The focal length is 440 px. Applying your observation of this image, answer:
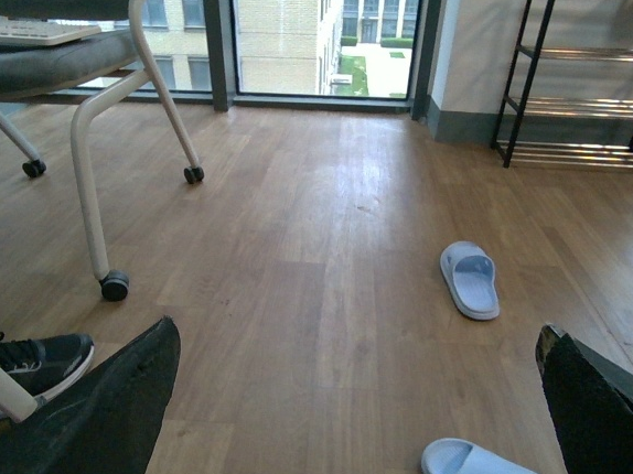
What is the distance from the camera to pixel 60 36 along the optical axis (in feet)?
2.474

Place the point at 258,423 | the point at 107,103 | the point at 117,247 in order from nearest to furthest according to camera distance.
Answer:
the point at 258,423 → the point at 107,103 → the point at 117,247

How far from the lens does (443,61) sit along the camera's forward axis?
5.242ft

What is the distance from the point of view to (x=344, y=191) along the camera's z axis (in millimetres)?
1266

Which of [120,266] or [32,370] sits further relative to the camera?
[120,266]

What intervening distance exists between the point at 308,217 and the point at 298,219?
0.093ft

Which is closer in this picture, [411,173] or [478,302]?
[478,302]

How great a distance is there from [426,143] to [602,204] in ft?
2.013

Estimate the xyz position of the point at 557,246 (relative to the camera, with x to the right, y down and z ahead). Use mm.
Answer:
(573, 23, 1041)

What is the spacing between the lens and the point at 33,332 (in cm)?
77.7

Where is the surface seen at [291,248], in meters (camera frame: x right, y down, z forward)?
(-0.057, 0.027, 1.010)

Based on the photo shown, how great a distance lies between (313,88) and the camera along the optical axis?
2.136 meters

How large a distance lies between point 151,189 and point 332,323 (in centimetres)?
73.2

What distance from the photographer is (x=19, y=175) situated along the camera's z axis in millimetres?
1315

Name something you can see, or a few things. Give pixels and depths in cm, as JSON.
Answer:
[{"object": "dark sneaker", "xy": [30, 368], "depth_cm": 65.3}]

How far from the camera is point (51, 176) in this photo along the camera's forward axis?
4.306 ft

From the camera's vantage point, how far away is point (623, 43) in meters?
1.434

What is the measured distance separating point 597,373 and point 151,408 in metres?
0.084
